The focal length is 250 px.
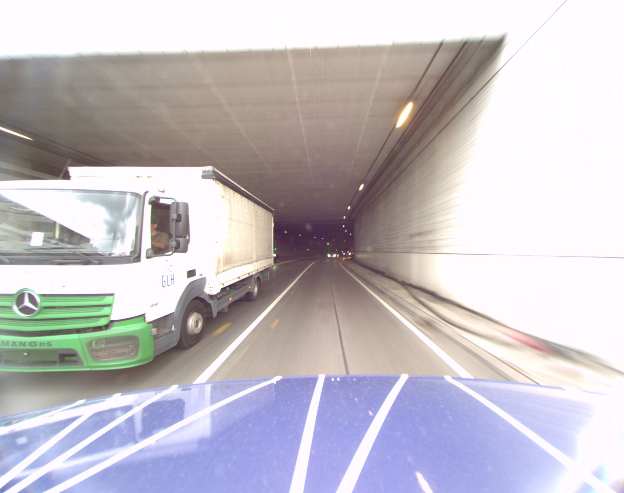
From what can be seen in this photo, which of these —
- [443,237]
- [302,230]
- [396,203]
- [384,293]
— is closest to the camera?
[443,237]

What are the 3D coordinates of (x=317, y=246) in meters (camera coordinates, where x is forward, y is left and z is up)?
(67.04, -1.80, -0.15)

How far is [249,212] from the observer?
6.59m

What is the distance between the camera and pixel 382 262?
13978 mm

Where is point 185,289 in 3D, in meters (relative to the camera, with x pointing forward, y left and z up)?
(3.85, 1.92, -0.66)

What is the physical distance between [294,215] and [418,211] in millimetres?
19038

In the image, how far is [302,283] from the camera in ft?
39.4

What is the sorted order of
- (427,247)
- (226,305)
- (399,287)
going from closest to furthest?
(226,305)
(427,247)
(399,287)

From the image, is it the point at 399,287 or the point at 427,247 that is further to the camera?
the point at 399,287

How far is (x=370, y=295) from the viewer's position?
853 centimetres

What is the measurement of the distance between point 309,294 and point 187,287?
5641 mm

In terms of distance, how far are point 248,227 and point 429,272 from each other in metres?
5.58

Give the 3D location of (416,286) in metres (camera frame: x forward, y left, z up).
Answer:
(8.61, -3.79, -1.45)

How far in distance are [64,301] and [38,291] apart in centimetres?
32

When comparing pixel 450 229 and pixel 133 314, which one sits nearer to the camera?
pixel 133 314

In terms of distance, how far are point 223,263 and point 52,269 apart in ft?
7.78

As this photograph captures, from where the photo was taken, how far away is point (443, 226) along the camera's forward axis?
21.8 ft

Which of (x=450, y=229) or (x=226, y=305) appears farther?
(x=450, y=229)

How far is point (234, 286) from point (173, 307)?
2.08 metres

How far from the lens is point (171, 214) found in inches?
128

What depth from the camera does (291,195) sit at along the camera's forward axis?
1682cm

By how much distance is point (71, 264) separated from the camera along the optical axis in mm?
2905

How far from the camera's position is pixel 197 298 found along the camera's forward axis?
424 cm
